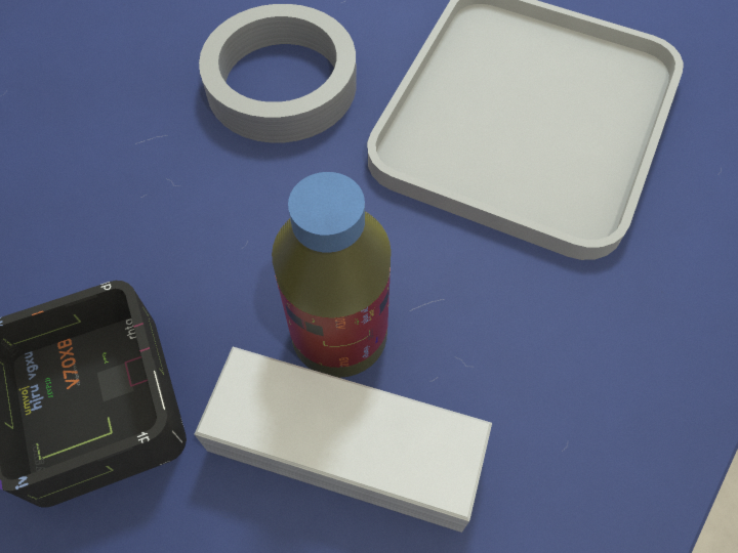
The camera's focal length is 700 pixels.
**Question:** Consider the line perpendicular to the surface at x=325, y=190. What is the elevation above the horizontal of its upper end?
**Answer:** 90 degrees

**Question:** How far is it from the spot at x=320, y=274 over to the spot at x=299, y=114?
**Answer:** 0.173 m

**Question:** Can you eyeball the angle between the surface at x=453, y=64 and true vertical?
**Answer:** 90 degrees

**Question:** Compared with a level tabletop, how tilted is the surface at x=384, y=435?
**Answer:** 0 degrees

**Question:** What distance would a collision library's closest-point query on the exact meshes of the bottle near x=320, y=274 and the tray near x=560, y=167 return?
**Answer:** 0.072 m

